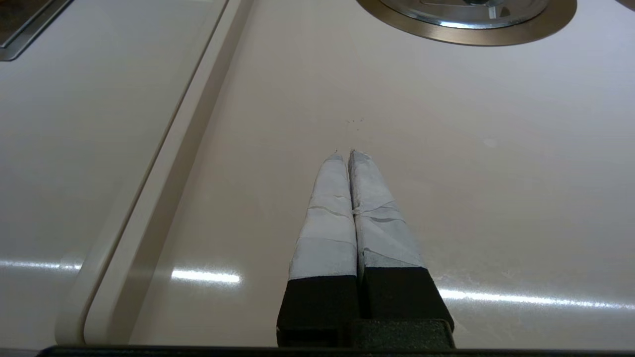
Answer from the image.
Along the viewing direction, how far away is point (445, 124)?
30.8 cm
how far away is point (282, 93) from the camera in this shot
33.3 cm
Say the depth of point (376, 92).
33.4 cm
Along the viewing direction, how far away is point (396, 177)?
27.4 cm
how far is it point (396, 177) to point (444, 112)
9.7 cm
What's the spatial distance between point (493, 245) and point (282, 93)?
23.7 cm
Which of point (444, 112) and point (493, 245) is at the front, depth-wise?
point (493, 245)
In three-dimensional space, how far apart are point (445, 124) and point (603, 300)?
17.8 cm
